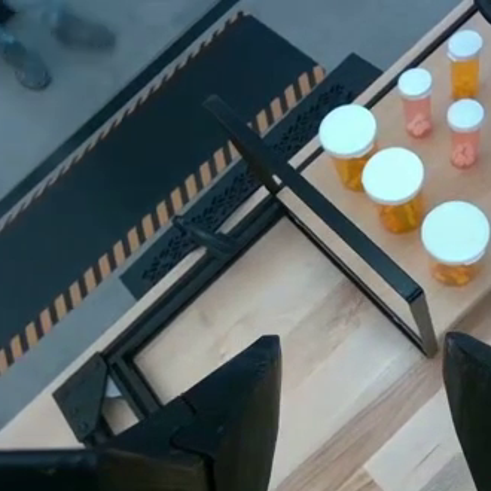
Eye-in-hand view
The gripper's maximum opening is 1.6 centimeters. Is the small pale bottle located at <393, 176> narrow enough to go between the fingers? Write 1 for yes and 0 for no. 0
Should the small pale bottle be moved right or left so that it lands in the horizontal middle of the photo? left
width of the round white cap located at <456, 228> more than 7.4 centimeters? Write 1 for yes and 0 for no. 0
Relative to the small pale bottle located at <393, 176>, how far left/right, up/down and forward/back is the round white cap located at <456, 228>, using the camera's directions? In cm, please. 3.9 centimeters to the right, then 4.0 centimeters down, then 2.5 centimeters back
